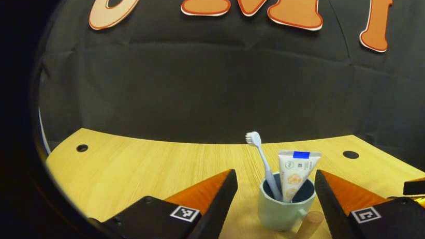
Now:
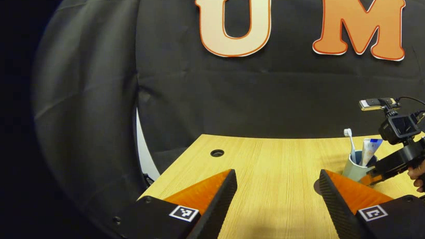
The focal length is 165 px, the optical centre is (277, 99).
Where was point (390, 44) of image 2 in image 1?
[299, 7]
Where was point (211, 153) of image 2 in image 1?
[77, 148]
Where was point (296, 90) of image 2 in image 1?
[158, 68]
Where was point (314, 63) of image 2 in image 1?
[185, 30]
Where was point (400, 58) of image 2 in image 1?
[316, 27]
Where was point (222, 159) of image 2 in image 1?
[82, 155]
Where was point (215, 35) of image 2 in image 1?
[99, 8]
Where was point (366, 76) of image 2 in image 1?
[260, 49]
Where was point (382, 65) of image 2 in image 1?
[287, 35]
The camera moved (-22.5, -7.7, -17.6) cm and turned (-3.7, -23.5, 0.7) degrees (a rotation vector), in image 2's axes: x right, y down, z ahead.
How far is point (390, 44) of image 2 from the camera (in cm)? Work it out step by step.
In image 1: (299, 7)
Lens distortion: too large to triangulate
Depth by eye ~ 49.1 cm
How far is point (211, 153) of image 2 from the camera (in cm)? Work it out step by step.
In image 1: (77, 148)
Lens distortion: too large to triangulate
Depth by eye ~ 59.7 cm
